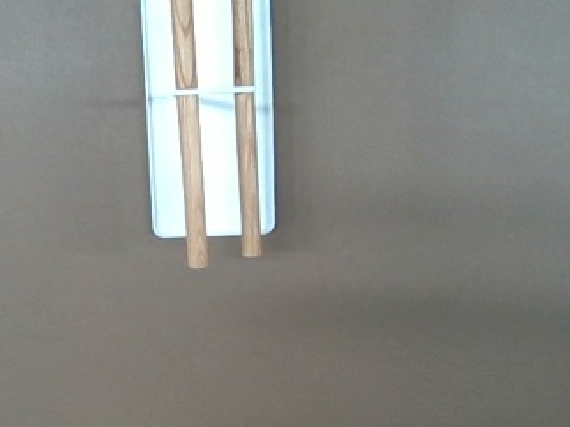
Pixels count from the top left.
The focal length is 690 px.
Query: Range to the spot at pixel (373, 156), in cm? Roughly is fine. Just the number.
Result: 60
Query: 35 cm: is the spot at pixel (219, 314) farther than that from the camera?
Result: yes
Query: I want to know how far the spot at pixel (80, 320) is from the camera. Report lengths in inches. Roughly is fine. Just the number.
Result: 23
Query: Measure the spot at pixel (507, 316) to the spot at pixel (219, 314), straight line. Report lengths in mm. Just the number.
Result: 256
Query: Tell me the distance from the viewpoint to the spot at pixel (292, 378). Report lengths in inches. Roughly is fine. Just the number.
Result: 25
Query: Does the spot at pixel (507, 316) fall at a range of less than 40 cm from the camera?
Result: no
